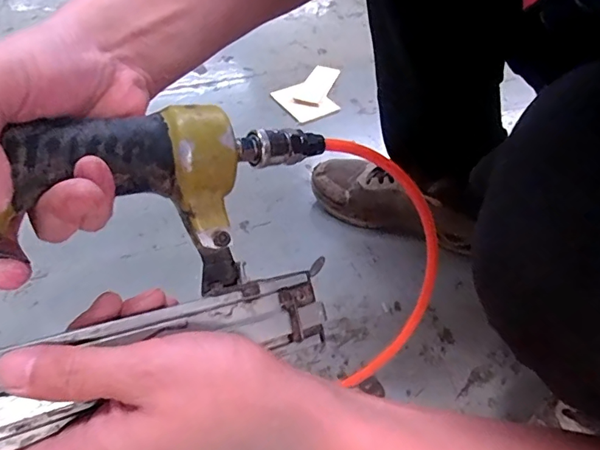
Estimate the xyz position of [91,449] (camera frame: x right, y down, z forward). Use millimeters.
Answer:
(-81, 87, 180)

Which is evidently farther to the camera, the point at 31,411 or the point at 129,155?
the point at 129,155

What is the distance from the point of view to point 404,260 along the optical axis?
2.144 feet

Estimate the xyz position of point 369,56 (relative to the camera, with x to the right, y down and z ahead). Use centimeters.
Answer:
(15.6, -37.9, 104.4)

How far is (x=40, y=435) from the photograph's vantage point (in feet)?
0.645

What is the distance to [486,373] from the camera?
0.541 meters

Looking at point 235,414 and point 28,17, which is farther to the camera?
point 28,17

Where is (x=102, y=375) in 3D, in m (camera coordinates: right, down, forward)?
(-0.078, 0.060, 0.185)

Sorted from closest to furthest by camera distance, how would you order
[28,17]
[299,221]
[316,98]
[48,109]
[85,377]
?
[85,377] < [48,109] < [299,221] < [316,98] < [28,17]

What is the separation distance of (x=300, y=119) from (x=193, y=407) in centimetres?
76.0

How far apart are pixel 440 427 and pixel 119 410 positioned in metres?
0.143

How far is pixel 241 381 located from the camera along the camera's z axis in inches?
7.71

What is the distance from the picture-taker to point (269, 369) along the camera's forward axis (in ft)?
0.672

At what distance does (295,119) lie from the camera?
890 mm

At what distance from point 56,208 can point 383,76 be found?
1.411 feet

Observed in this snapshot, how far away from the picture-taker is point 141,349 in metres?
0.195

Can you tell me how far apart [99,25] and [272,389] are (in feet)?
0.651

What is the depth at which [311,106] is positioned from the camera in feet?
2.999

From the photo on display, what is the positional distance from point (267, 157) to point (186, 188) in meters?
0.056

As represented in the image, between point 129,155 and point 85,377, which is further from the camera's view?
point 129,155

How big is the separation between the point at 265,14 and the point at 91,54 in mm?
146

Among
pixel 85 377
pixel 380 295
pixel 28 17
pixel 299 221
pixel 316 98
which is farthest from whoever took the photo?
pixel 28 17

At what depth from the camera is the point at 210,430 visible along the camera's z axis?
0.188 m
